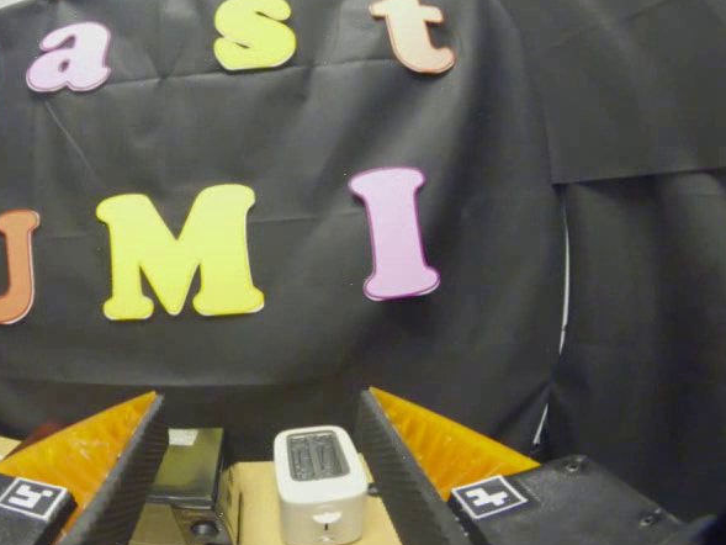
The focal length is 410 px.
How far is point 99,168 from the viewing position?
707mm

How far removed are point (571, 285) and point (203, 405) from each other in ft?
3.04

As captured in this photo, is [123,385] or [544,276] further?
[544,276]

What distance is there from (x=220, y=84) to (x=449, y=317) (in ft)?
2.62

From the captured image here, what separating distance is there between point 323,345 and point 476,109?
2.373ft

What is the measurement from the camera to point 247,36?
2.523ft

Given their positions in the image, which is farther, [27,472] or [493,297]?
[493,297]

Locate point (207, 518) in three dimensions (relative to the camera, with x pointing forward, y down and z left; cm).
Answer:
(38.9, 36.6, 16.5)

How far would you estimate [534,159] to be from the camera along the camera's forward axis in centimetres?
89.6

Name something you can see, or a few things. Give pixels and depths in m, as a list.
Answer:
- oven (191, 513): 0.381 m
- white toaster (319, 485): 0.461 m

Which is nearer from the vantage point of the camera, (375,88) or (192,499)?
(192,499)

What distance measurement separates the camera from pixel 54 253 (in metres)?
0.69

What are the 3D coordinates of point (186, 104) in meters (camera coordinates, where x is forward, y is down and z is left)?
(0.750, -0.433, 0.376)

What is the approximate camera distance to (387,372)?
870 millimetres

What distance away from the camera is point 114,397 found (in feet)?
2.41

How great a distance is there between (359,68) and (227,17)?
0.37 meters

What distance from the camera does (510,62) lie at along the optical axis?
87.5 cm

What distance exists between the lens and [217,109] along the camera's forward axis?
2.521 feet
